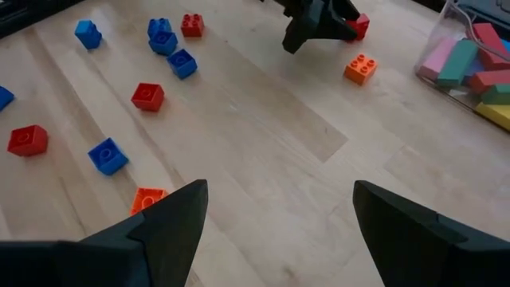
From the camera's view, to catch the red block at (x=29, y=138) before it topples sideways into the small blue square block at (x=108, y=159), put the support on its right or left side?

right

Splitting the photo down the middle, which half would be safe to throw away if the small blue square block at (x=108, y=159) is needed, right or left?

right

What sign is the red block at (x=29, y=138)'s horizontal offset from centre if rightward counts as positive, positive or negative?

negative

